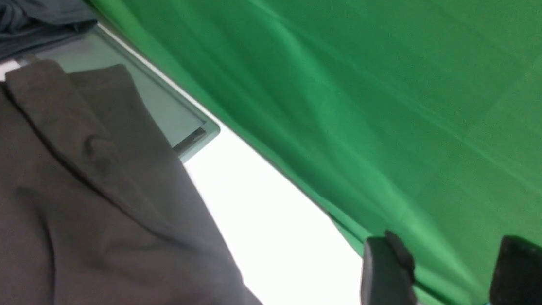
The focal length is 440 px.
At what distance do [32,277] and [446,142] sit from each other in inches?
15.70

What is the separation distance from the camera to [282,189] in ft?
1.786

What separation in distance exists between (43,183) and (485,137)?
1.401 ft

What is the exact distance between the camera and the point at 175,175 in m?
0.498

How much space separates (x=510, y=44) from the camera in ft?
1.136

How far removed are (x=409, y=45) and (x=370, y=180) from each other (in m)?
0.164

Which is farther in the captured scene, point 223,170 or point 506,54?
point 223,170

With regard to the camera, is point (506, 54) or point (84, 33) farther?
point (84, 33)

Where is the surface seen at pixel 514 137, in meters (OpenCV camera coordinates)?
(0.214, -0.013, 0.384)

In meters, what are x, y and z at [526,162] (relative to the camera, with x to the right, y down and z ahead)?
(0.228, 0.009, 0.390)

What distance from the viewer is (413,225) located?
0.494 m

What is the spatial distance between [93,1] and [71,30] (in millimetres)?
49

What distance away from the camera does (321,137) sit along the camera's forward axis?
500mm

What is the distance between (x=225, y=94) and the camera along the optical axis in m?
0.548

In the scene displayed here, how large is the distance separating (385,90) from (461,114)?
0.240 feet

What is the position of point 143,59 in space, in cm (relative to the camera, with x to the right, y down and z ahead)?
(-16.6, -12.2, 58.2)

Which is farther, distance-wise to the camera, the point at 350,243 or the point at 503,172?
the point at 350,243

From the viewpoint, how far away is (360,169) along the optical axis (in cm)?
49.4

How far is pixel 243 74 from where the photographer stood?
51.5cm

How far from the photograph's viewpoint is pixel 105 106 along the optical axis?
1.700 ft

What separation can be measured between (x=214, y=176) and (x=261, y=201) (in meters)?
0.064
